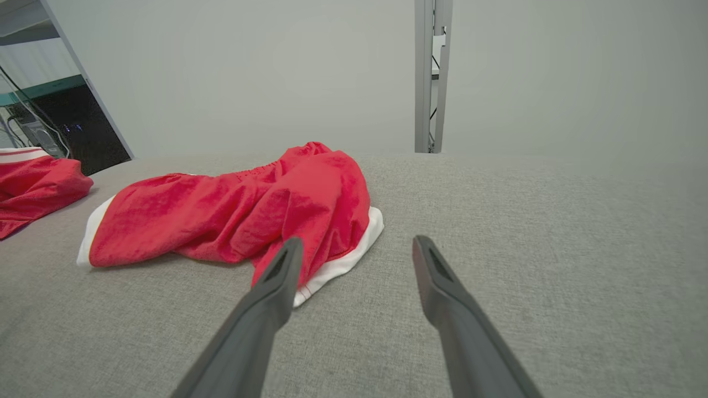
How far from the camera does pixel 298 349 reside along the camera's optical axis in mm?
162

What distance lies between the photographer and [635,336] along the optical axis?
0.147 meters

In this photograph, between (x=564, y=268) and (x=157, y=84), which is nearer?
(x=564, y=268)

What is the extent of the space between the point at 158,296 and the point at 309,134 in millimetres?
595

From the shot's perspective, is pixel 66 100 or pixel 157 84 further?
pixel 66 100

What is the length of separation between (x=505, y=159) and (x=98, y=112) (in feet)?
6.275

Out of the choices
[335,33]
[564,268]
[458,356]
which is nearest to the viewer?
[458,356]

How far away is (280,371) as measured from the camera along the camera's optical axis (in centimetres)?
15.3

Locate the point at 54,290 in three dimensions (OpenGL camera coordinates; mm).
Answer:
(-262, -61, -227)

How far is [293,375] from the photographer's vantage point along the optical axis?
15.1 cm

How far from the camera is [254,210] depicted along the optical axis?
0.677 ft

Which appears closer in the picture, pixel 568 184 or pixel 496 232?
pixel 496 232

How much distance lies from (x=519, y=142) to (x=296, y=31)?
55.3 centimetres

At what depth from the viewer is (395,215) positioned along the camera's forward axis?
0.257 metres

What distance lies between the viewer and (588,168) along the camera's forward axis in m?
0.310

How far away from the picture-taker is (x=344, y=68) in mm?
611

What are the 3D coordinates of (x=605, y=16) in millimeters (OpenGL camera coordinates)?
(438, 356, -449)

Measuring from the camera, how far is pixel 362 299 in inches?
7.29

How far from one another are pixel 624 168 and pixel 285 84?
2.167 ft

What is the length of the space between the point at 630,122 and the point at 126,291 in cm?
84.6

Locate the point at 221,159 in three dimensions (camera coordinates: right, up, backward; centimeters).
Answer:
(-22.3, 10.3, -45.8)

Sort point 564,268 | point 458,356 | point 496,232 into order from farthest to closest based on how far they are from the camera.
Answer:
point 496,232 > point 564,268 > point 458,356

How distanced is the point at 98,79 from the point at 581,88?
125.4 centimetres
